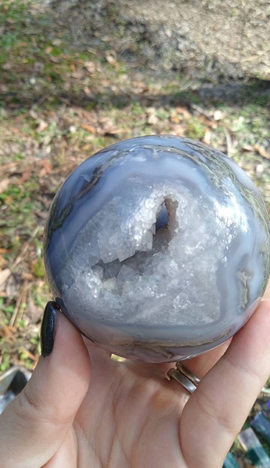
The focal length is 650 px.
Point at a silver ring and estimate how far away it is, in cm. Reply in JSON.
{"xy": [184, 377], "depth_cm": 29.5}
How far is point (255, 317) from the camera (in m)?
0.261
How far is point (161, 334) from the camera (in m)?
0.235
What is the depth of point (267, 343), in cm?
25.7
